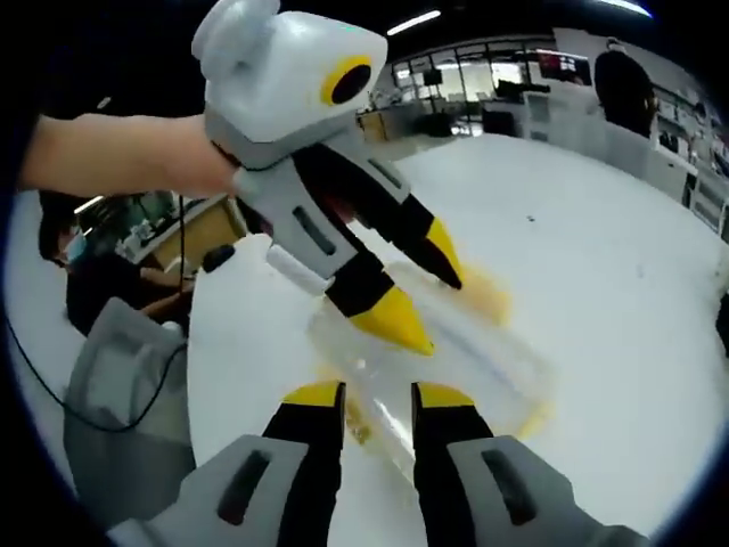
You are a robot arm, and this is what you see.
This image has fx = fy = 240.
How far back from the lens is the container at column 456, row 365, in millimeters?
About 202 mm.

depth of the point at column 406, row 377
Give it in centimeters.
The depth is 20.6 cm.

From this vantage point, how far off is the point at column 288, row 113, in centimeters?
I'd estimate 6.6 cm.

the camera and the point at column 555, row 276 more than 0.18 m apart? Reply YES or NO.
YES

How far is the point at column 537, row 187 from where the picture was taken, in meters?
Around 0.403 m.

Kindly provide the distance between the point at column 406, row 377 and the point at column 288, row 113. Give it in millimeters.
Best guess: 213 mm.

